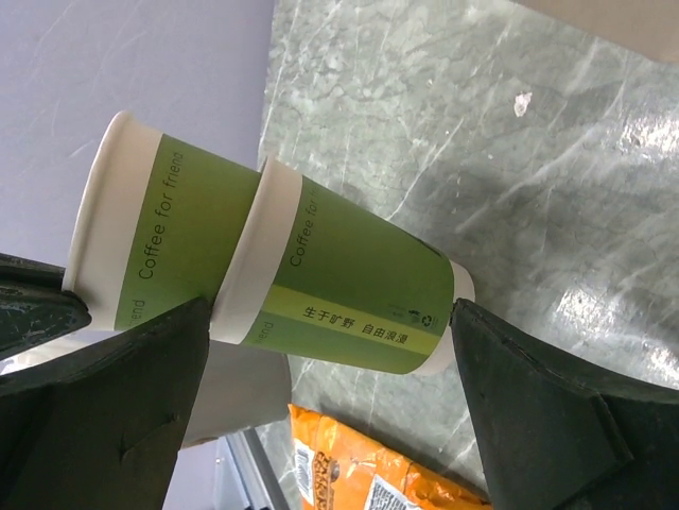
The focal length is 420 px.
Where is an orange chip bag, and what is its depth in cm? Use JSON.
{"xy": [345, 472], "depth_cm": 27.1}
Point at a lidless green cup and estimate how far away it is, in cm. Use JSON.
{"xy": [329, 282], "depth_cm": 15.1}
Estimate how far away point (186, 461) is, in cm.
67.2
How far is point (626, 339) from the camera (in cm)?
15.2
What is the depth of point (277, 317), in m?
0.150
